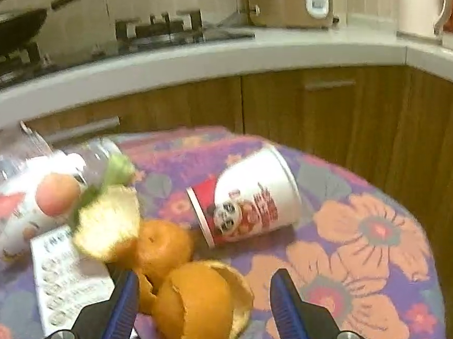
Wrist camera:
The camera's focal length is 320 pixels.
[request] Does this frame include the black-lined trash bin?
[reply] No
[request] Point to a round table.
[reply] (365, 257)
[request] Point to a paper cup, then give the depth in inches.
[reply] (245, 201), 9 in
